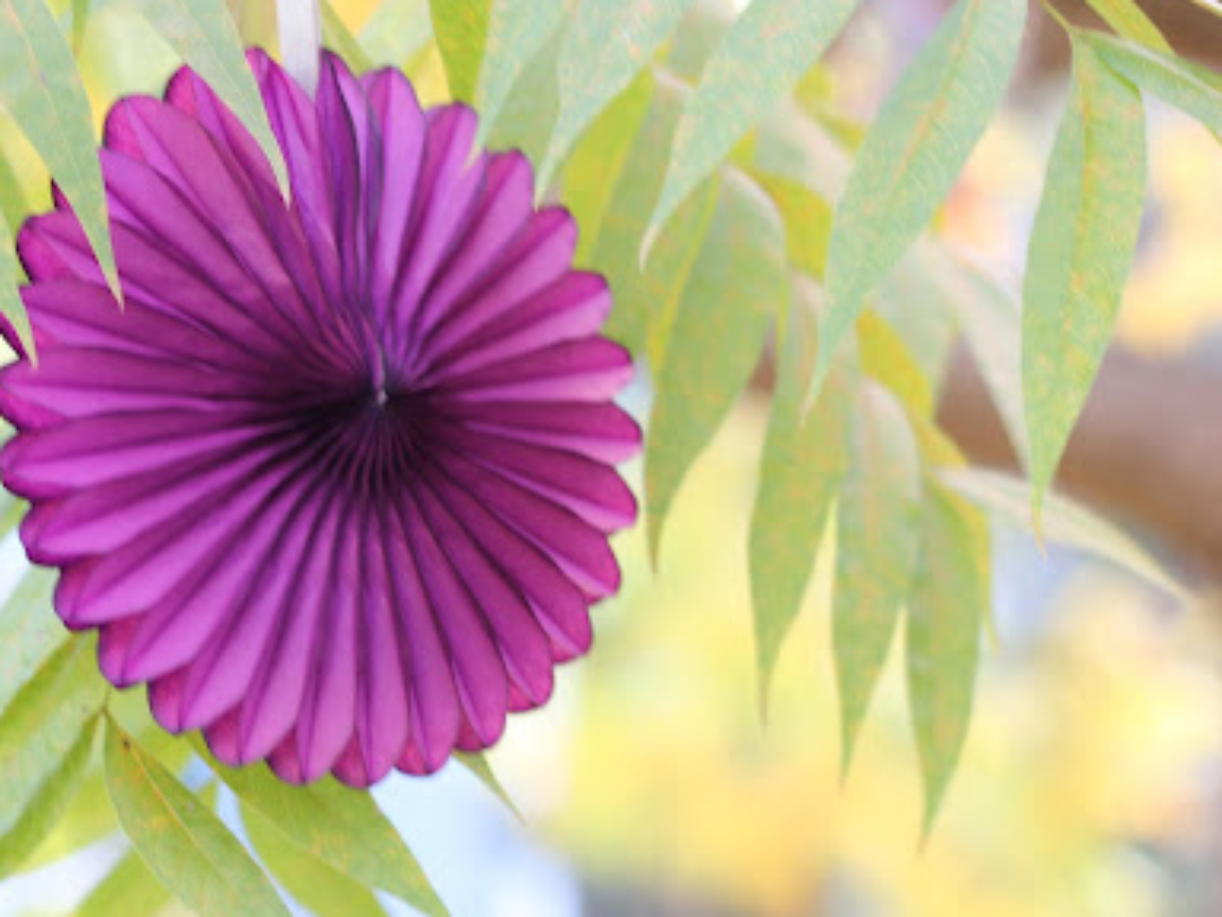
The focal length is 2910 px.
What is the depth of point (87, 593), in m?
0.582
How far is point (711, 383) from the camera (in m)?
0.675
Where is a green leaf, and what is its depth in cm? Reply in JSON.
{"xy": [1080, 256], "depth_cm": 55.1}
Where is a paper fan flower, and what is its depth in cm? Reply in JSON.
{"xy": [319, 428], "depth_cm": 59.3}
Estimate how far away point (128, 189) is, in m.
0.585
